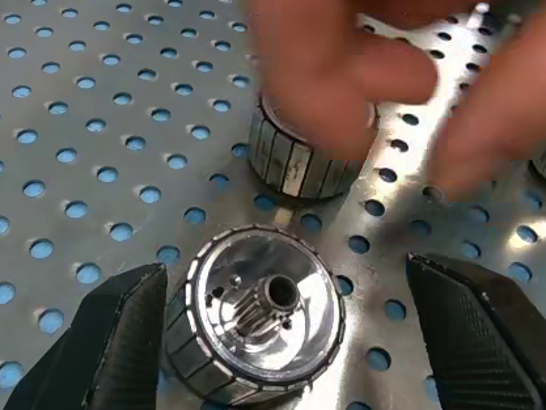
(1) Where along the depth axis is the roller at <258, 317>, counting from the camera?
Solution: 4.3 inches
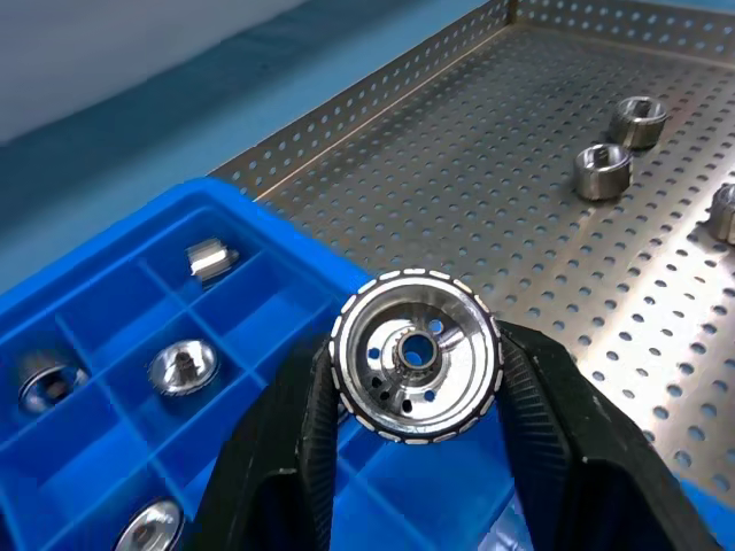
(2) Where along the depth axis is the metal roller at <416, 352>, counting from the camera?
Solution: 3.9 inches
